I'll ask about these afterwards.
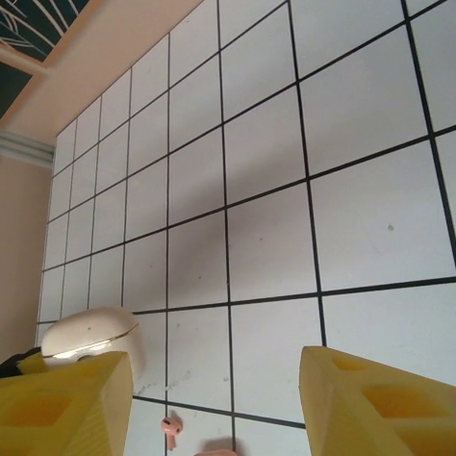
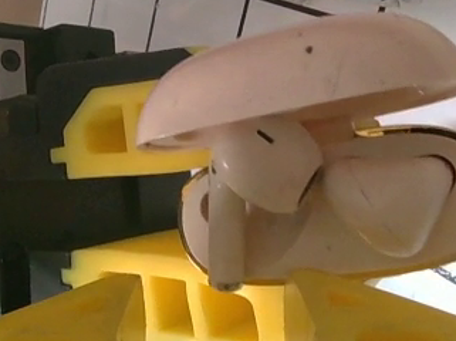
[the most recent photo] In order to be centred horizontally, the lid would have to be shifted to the left.
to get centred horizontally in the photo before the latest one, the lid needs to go right.
